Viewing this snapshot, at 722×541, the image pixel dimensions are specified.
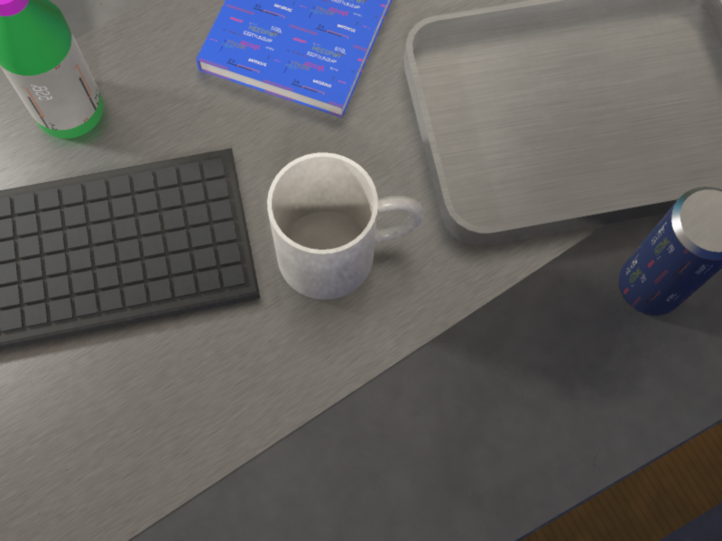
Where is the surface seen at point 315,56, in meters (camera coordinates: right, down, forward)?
(-0.039, -0.183, 0.777)

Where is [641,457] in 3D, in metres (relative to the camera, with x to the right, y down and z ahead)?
(0.210, 0.141, 0.684)

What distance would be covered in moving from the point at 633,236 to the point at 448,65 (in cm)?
21.5

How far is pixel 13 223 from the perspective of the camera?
72.3 cm

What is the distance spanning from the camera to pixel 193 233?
0.720 m

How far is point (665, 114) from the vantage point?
78.0cm

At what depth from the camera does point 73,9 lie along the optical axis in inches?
31.88

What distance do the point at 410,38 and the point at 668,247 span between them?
11.41 inches

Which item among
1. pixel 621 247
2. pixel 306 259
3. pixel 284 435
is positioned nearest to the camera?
pixel 306 259

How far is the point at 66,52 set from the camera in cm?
67.8

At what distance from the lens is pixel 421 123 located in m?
0.758

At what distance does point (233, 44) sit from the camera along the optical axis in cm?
78.0

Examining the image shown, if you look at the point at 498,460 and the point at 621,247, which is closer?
the point at 498,460

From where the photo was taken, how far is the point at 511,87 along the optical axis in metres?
0.786

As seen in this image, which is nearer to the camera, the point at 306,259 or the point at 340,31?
the point at 306,259

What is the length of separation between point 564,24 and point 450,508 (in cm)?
43.3

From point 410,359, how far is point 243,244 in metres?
0.159

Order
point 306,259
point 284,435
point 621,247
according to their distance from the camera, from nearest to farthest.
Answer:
point 306,259, point 284,435, point 621,247

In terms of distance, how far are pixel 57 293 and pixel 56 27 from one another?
199 millimetres

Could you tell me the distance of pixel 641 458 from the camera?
684 millimetres

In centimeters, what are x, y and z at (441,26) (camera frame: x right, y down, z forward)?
(7.0, -21.1, 78.9)

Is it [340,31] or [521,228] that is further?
[340,31]

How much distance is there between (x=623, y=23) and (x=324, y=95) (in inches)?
10.93
